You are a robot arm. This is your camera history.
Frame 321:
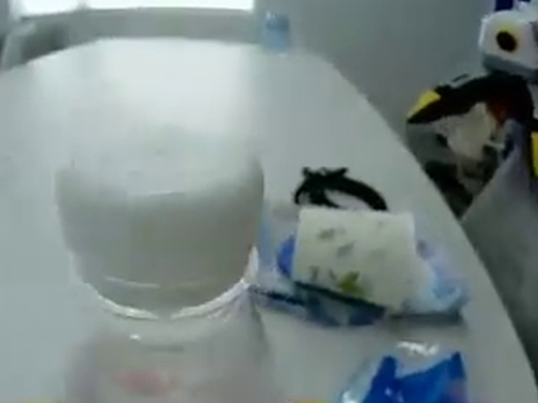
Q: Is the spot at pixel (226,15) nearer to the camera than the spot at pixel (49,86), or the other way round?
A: The spot at pixel (49,86).
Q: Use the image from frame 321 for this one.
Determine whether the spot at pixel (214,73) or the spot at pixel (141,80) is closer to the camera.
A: The spot at pixel (141,80).
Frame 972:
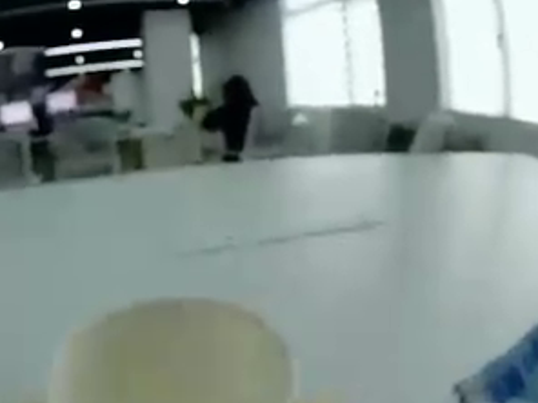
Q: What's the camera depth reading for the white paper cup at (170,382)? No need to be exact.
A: 102 mm.
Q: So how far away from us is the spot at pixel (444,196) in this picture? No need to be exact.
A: 654 mm.
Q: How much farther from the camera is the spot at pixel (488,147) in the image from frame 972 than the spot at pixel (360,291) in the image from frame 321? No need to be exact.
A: 2134 mm.
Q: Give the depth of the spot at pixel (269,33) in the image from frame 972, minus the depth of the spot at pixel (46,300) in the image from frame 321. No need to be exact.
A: 4511 mm.
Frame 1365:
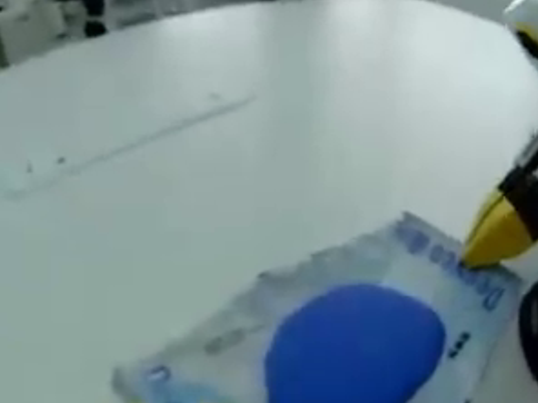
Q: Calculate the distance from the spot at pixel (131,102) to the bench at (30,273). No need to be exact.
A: 292 mm.
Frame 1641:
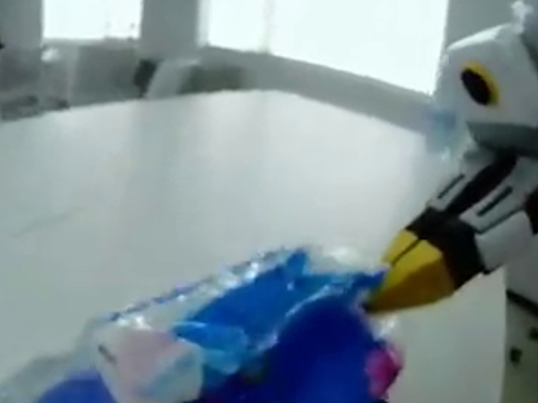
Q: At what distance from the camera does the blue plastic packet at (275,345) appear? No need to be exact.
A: 141 mm.
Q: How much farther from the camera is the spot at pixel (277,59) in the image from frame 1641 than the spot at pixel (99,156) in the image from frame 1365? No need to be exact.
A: 2213 mm.
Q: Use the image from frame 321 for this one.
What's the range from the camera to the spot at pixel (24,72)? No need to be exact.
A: 1028 mm.
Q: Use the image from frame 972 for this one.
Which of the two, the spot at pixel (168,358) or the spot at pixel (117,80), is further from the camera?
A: The spot at pixel (117,80).
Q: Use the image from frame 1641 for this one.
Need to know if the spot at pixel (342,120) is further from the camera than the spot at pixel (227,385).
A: Yes.
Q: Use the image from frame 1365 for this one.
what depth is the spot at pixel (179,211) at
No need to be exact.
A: 280 mm.
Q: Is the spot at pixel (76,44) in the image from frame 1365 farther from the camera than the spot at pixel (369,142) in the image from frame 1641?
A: No.
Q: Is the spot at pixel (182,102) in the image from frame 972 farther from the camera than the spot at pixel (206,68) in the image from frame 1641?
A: Yes.
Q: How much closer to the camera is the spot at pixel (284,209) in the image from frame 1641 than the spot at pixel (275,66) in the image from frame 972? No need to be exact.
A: 4181 mm.
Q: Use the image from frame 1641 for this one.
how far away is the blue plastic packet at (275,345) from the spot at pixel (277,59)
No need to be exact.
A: 2634 mm.
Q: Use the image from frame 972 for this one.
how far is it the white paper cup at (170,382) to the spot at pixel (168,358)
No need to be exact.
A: 9 mm.
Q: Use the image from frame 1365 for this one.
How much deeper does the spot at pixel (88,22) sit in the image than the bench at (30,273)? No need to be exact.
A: 2057 mm.
